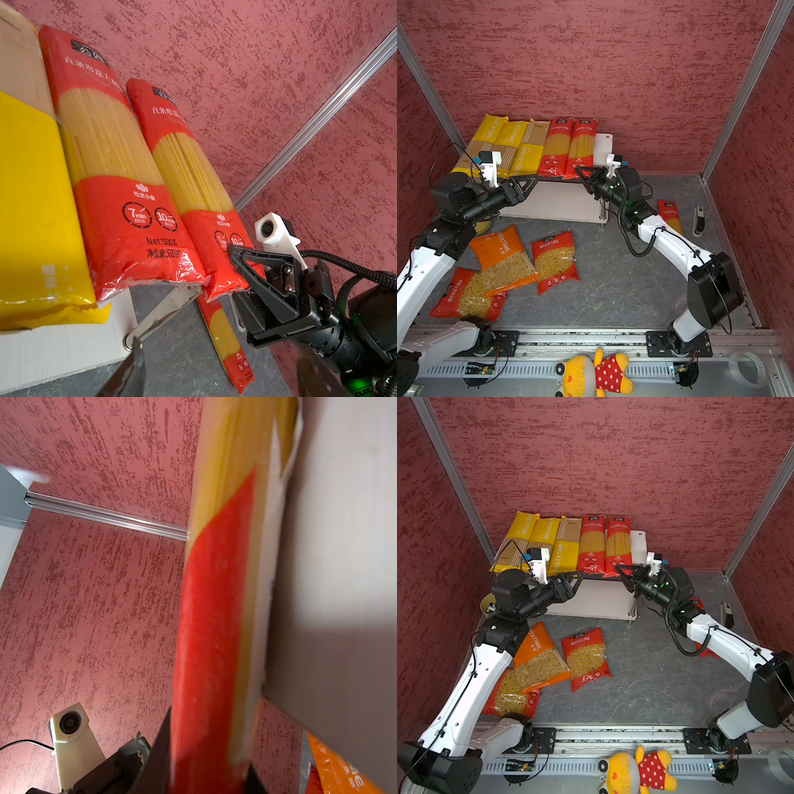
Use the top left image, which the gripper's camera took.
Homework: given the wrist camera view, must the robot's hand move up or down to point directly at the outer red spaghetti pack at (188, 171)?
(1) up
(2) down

1

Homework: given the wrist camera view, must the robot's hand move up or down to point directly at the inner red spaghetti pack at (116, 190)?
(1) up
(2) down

1

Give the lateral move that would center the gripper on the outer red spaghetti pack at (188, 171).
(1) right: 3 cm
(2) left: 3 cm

2

